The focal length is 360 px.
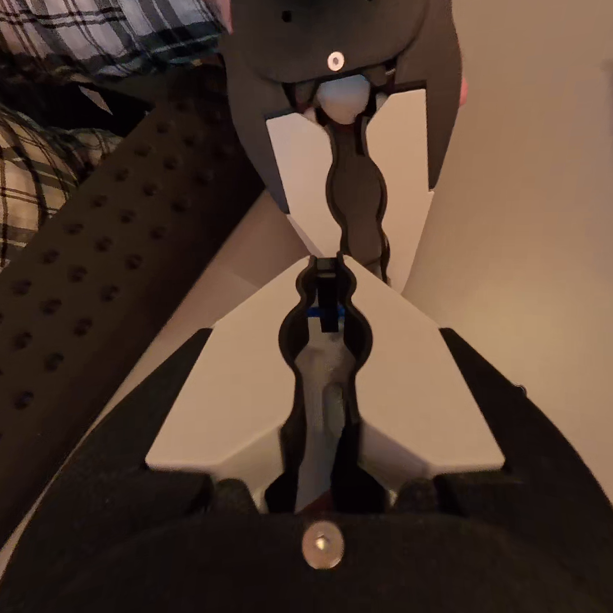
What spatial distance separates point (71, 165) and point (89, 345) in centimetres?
25.0

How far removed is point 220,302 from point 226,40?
5.12 inches

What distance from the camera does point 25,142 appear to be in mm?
315

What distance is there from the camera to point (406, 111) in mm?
141

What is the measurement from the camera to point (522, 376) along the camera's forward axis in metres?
0.184

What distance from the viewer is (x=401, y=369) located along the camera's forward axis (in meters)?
0.082

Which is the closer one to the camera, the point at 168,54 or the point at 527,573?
the point at 527,573

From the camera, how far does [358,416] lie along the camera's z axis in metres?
0.073

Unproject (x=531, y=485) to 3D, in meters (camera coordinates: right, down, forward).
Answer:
(0.038, 0.030, 0.059)

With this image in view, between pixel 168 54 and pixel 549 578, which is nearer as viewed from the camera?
pixel 549 578

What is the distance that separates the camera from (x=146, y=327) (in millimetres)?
209

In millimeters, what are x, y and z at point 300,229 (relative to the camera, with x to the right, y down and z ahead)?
(-2, -36, 171)

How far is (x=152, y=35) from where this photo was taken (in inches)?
9.13

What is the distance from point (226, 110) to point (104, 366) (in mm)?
177

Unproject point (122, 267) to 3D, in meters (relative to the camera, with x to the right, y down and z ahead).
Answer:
(-0.103, -0.022, 0.212)

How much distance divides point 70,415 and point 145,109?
36.5cm

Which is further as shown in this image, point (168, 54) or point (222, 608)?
point (168, 54)

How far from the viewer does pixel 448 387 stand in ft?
0.253

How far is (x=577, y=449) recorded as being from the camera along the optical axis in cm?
17.0

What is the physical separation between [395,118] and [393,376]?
11.3 centimetres

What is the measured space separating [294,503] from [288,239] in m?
0.145
